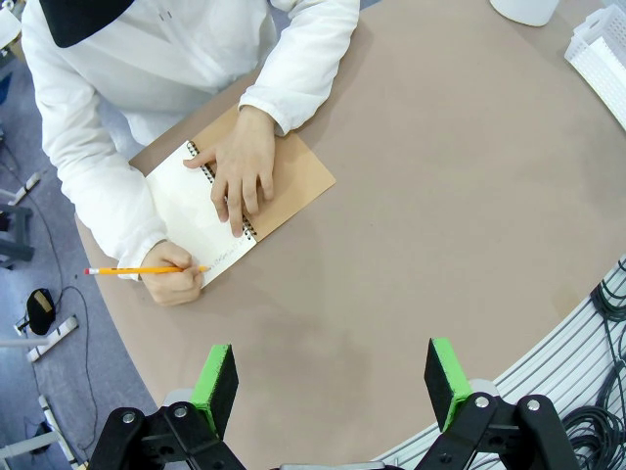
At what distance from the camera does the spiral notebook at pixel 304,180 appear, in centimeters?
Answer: 49.6 centimeters
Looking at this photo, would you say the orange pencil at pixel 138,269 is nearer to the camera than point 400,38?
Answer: Yep
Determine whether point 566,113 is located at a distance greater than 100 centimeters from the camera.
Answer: Nope
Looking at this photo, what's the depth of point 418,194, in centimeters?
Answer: 46.9 centimeters
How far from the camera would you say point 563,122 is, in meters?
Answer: 0.447 meters
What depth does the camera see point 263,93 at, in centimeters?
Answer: 45.4 centimeters
